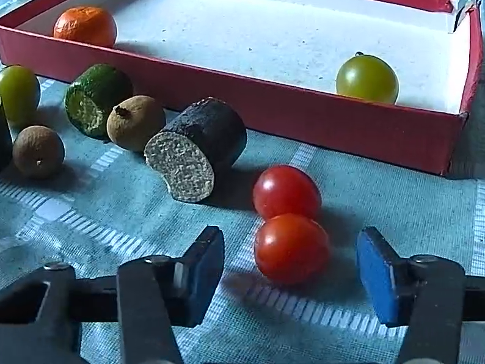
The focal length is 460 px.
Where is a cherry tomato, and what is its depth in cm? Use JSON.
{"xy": [289, 243], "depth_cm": 15.3}
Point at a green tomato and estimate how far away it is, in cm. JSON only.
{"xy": [364, 77], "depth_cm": 23.0}
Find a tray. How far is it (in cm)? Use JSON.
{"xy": [259, 36], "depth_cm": 33.3}
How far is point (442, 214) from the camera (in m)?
0.195
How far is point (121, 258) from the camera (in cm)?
16.5
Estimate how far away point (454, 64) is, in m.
0.309
